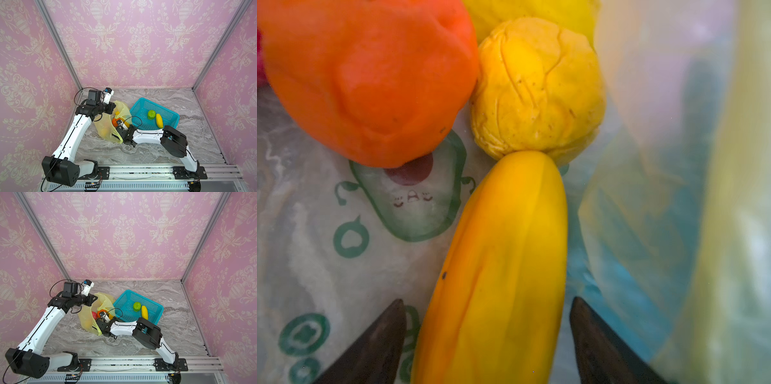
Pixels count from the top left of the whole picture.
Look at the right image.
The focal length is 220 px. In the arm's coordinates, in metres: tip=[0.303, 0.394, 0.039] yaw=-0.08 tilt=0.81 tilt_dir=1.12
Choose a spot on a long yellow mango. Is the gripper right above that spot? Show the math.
Long yellow mango: pixel (496, 266)
Spot straight below the gripper: (483, 310)
Offset right in the image ≈ -0.005 m (as if seen from straight overhead; perspective puts the point's pixel right of the landing spot)
Offset up in the image ≈ 0.018 m
Image right, in the arm's axes = (cos(yaw), sin(yaw)) = (cos(-0.08), sin(-0.08)) = (0.997, -0.080)
Image up, in the arm's axes = (-sin(yaw), cos(yaw)) = (0.080, 0.997)
Move = offset right × image right + offset up × image up = -0.005 × (0.997, -0.080) + 0.018 × (0.080, 0.997) = (-0.004, 0.018) m
Target = tip + move = (0.303, 0.394) + (-0.004, 0.018) = (0.299, 0.412) m
Distance to move = √((-0.004)² + 0.018²) = 0.018 m
Lined up (within 0.02 m)? 0.018 < 0.02, so yes
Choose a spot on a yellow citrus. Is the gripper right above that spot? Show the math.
Yellow citrus: pixel (536, 90)
Spot straight below the gripper: (483, 310)
Offset right in the image ≈ 0.009 m
Offset up in the image ≈ 0.082 m
Image right, in the arm's axes = (cos(yaw), sin(yaw)) = (cos(-0.08), sin(-0.08)) = (0.997, -0.080)
Image up, in the arm's axes = (-sin(yaw), cos(yaw)) = (0.080, 0.997)
Move = offset right × image right + offset up × image up = 0.009 × (0.997, -0.080) + 0.082 × (0.080, 0.997) = (0.016, 0.081) m
Target = tip + move = (0.303, 0.394) + (0.016, 0.081) = (0.319, 0.475) m
Distance to move = √(0.016² + 0.081²) = 0.083 m
Lined up (within 0.02 m)? 0.083 ≥ 0.02, so no
